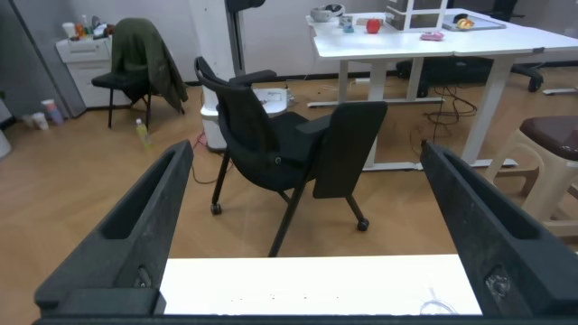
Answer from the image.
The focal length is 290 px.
(1) What's the distance from my viewpoint to pixel (x=250, y=140)?
1. 1.74 m 2. 2.98 m 3. 1.01 m 4. 0.59 m
Solution: 3. 1.01 m
(2) Can you measure pixel (x=546, y=147) to pixel (x=207, y=212)?
1. 0.34 m 2. 1.51 m 3. 0.72 m
Solution: 2. 1.51 m
(3) Let me know whether pixel (x=207, y=212) is farther from the camera than 4 m.
1. Yes 2. No
Solution: 2. No
